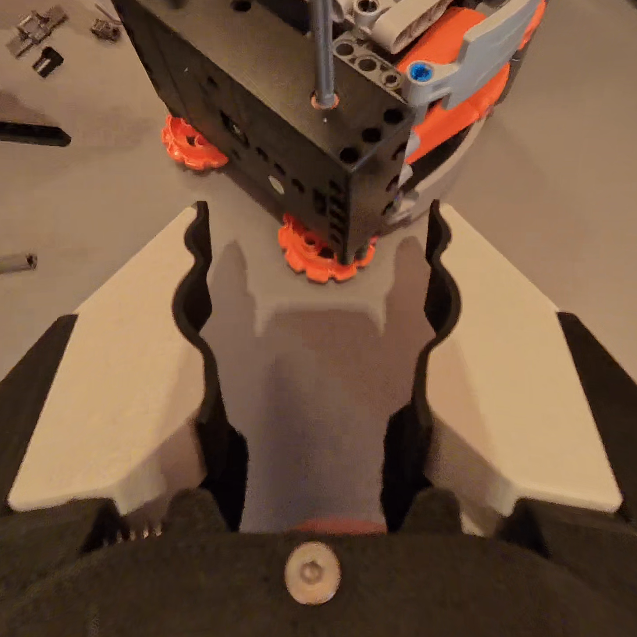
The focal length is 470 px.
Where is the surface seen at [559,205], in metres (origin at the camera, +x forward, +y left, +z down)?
(0.188, -0.100, -0.049)

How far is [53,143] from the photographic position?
0.234 m

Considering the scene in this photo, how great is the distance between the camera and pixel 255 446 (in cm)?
19.2

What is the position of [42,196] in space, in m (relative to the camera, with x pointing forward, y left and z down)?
(0.231, 0.140, -0.064)

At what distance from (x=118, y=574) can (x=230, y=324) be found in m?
0.152

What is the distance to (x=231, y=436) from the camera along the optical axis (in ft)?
0.636

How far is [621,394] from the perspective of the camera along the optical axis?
0.077 m

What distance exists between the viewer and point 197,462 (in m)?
0.075

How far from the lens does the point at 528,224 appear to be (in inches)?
7.44

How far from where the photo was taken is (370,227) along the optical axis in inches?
5.98

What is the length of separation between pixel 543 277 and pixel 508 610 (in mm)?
157

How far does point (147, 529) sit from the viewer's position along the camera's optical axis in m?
0.072

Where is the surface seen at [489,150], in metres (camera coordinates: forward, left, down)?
(0.197, -0.075, -0.076)

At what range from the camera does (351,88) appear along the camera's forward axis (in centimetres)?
11.2
